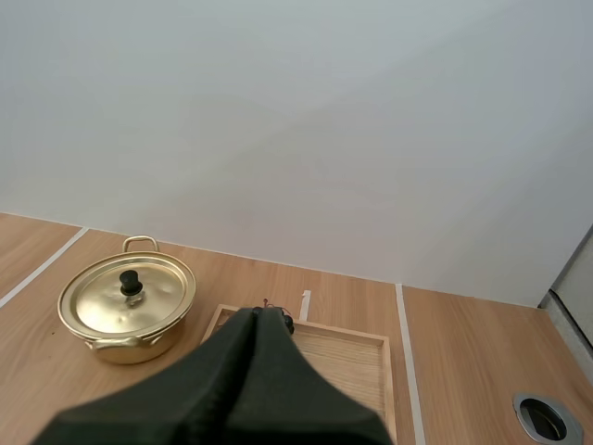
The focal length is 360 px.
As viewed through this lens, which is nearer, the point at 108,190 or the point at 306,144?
the point at 306,144

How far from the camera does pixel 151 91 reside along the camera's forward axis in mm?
535

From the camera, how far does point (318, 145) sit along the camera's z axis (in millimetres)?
545

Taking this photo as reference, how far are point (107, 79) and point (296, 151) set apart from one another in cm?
30.3

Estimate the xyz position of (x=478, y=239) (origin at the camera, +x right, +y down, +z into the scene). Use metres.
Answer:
(0.299, 0.023, 0.595)

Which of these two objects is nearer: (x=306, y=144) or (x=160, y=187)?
(x=306, y=144)

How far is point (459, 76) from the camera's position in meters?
0.466

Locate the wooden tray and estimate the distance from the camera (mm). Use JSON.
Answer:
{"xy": [352, 358], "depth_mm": 511}

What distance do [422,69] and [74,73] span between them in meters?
0.504

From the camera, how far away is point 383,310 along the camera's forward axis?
610 millimetres

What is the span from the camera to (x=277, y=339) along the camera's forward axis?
92mm

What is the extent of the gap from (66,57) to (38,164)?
0.221 m

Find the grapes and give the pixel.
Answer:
(287,324)

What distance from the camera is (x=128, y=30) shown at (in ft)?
1.605

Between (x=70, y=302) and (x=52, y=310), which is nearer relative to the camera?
(x=70, y=302)

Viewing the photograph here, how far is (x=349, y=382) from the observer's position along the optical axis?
0.479 metres

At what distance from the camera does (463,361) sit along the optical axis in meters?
0.538

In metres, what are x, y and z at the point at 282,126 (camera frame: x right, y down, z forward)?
(-0.025, -0.149, 0.538)

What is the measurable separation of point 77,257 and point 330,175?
46.9 cm
